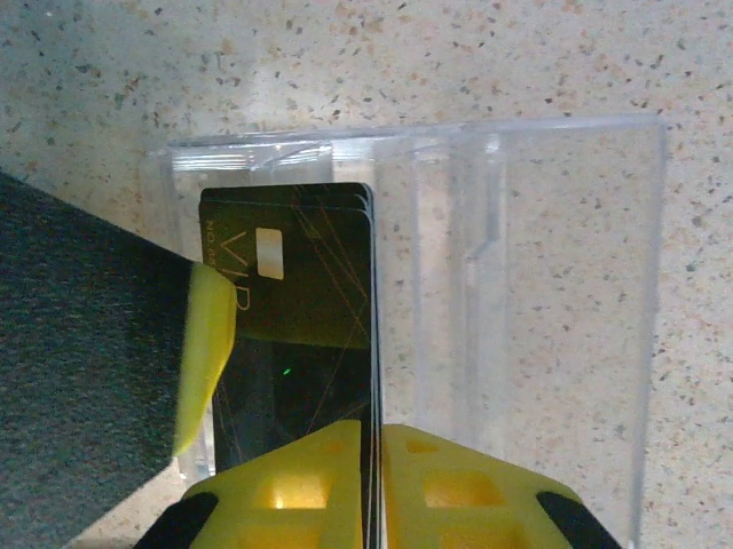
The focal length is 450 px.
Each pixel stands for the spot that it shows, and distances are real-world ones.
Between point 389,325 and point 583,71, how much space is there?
0.11 meters

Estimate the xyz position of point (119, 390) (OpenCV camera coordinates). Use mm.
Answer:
(-37, 17, 66)

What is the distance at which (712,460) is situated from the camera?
18.5 cm

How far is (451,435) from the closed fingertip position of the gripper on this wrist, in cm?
8.0

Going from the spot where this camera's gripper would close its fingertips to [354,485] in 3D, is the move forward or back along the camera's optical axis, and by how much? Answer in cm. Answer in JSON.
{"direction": "back", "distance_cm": 2.7}

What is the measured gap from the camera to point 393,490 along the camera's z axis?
65 millimetres

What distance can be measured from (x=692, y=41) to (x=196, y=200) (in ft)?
0.57

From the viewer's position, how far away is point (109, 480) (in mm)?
67

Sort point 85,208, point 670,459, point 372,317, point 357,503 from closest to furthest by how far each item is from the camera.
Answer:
point 357,503, point 372,317, point 85,208, point 670,459

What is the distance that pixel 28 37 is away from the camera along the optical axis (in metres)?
0.12

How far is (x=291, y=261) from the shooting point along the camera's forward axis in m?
0.10

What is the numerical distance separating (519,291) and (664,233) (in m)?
0.06

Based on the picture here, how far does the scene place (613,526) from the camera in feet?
0.60

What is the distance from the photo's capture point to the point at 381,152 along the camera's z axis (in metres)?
0.14

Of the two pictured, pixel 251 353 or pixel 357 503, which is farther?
pixel 251 353

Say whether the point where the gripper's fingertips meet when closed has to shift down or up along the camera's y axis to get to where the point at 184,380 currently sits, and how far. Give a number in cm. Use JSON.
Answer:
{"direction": "up", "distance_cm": 1.7}

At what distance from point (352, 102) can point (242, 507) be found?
0.12 metres

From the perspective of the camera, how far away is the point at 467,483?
7.1 cm

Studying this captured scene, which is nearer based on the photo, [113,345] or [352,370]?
[113,345]

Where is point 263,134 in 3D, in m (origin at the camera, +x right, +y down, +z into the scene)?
(-0.032, -0.044, 0.136)

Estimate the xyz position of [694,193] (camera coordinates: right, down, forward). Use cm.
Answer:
(12.0, -3.1, 16.3)

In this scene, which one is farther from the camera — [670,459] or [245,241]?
[670,459]

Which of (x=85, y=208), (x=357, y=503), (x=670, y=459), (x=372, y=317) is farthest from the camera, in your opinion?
(x=670, y=459)

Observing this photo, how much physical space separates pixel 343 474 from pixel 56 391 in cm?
4.1

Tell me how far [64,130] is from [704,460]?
0.858ft

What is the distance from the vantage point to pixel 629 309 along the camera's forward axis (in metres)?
0.17

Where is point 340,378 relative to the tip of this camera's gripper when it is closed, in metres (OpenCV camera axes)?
(-0.007, -0.013, 0.005)
